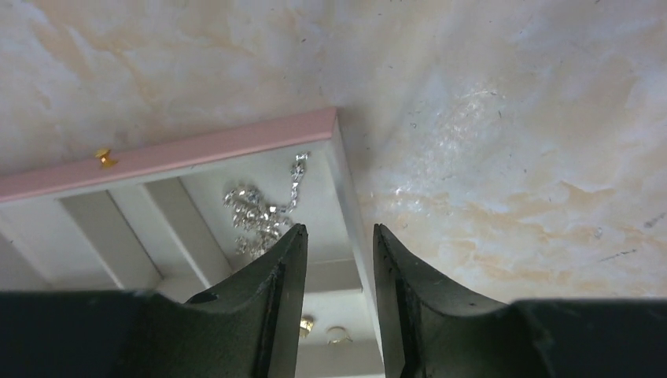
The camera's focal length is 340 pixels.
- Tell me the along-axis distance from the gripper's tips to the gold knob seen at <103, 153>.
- That'd be 0.032 metres.
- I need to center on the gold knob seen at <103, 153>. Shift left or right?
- It's left for the gold knob seen at <103, 153>.
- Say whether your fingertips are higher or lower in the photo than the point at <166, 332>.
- The fingertips are higher in the photo.
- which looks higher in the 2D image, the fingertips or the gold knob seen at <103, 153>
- In the 2D image, the gold knob seen at <103, 153> appears higher than the fingertips.
